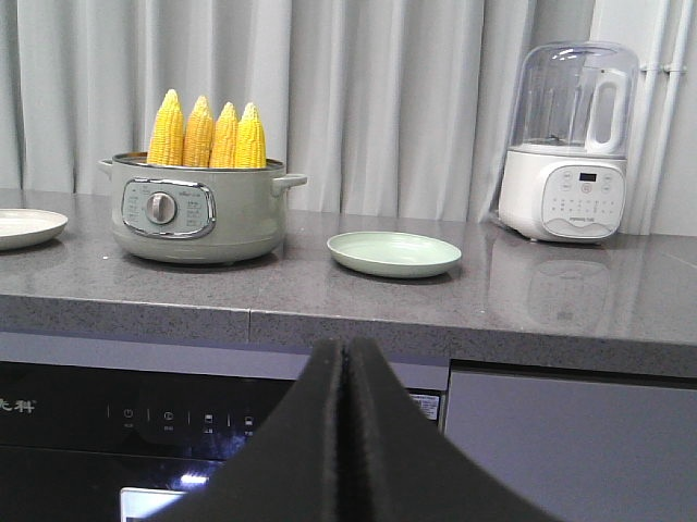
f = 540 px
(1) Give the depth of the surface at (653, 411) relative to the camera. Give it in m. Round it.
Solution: 0.61 m
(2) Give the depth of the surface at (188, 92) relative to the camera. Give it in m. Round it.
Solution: 1.18 m
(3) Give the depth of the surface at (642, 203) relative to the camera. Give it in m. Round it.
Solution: 1.18 m
